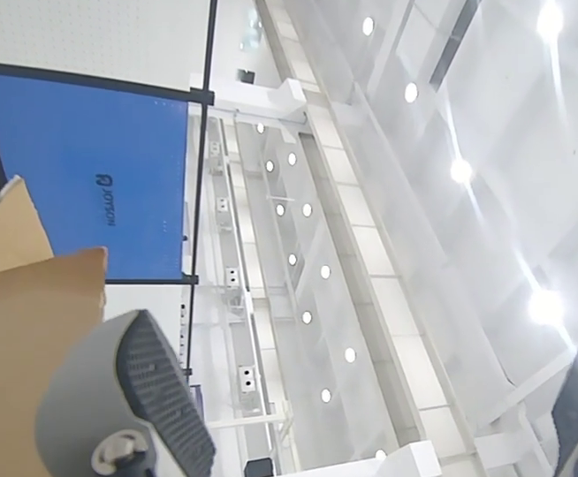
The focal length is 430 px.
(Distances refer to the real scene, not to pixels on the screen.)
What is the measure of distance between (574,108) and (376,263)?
12.452 ft

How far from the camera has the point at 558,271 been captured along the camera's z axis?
475.1 cm

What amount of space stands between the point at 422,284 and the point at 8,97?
594.5cm

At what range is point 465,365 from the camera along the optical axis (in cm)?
611.0

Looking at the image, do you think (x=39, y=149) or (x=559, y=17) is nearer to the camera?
(x=39, y=149)

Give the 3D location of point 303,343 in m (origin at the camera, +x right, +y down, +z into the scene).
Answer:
(0.280, 2.140, 8.643)

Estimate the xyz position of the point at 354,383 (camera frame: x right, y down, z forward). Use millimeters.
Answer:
(1147, 2585, 7253)

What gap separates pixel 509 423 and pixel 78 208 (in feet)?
20.484

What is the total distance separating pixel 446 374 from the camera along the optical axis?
6.372 m

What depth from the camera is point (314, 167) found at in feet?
30.205

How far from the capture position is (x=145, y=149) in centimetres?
257.1

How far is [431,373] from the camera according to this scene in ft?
21.208

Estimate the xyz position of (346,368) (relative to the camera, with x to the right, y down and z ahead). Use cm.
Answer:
(101.0, 235.4, 744.8)

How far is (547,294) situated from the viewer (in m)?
4.864

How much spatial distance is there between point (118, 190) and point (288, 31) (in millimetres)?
8761

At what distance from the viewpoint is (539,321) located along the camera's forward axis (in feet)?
16.266

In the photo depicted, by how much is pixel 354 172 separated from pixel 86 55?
661.3 centimetres

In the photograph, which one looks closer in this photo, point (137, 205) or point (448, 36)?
point (137, 205)

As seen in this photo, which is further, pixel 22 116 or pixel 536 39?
pixel 536 39

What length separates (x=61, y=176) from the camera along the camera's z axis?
2607 mm

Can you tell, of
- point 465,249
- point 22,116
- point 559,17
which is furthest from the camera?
point 465,249

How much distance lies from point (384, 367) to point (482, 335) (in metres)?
1.865

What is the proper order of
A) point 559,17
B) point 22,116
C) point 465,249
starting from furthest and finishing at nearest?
point 465,249, point 559,17, point 22,116
